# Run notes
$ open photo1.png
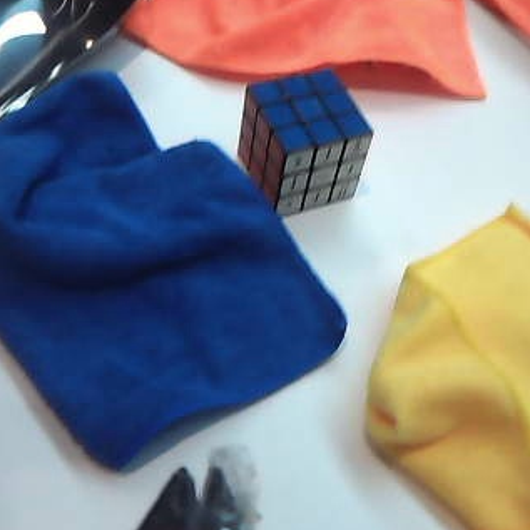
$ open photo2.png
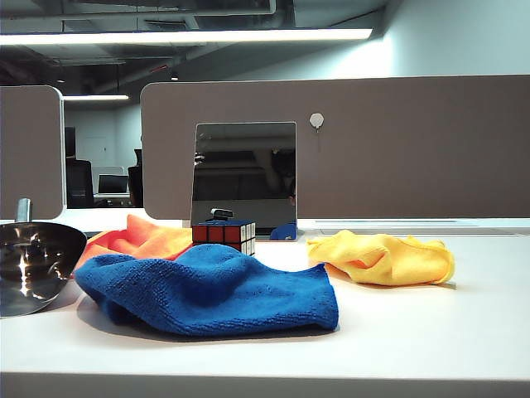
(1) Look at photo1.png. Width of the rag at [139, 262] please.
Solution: Approximately 15.1 centimetres
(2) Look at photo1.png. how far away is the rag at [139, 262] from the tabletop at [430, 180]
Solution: Approximately 20.4 centimetres
